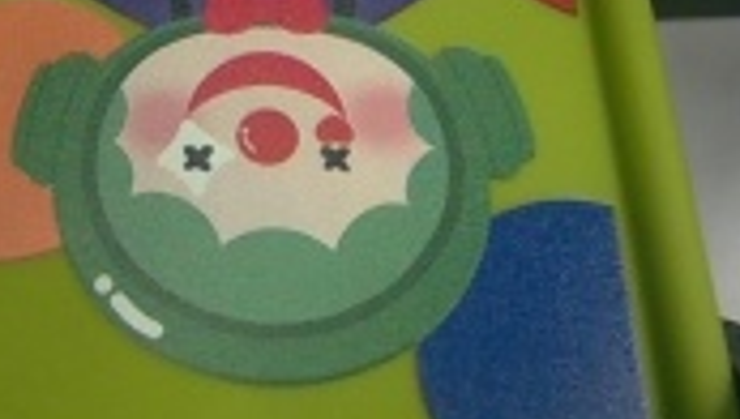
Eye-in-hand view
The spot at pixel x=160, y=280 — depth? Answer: 7.3 centimetres
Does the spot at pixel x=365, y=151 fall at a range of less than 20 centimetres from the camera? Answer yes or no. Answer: yes
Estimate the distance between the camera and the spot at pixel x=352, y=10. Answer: 8.7 centimetres
